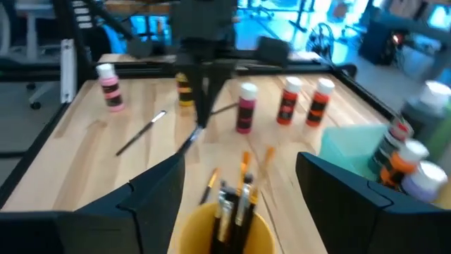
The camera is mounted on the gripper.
**Question:** How far must the fingertips go to be at the thin dark paintbrush at [162, 113] in inches?
**Answer:** 16.5 inches.

